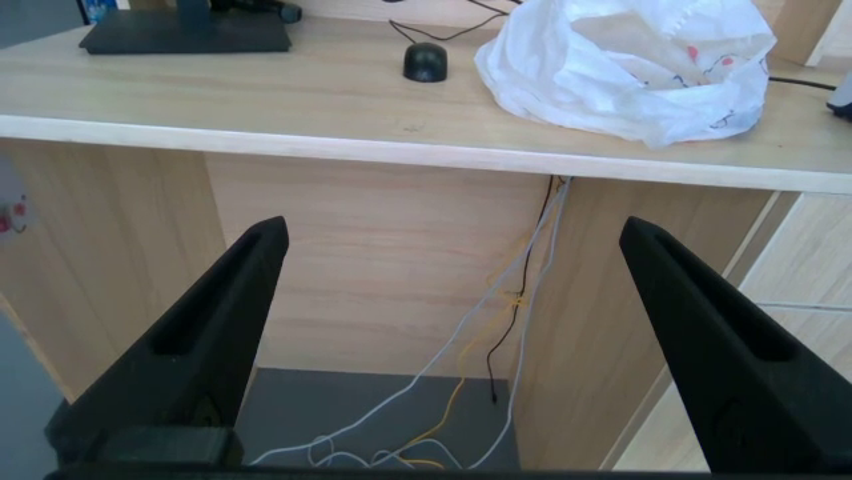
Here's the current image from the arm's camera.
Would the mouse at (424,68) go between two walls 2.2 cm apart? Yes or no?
No
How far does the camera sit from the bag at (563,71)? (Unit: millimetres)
About 331 mm
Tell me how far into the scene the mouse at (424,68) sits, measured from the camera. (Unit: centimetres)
About 49.0 cm
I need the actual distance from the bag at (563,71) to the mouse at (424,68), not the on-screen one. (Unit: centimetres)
About 20.3 cm
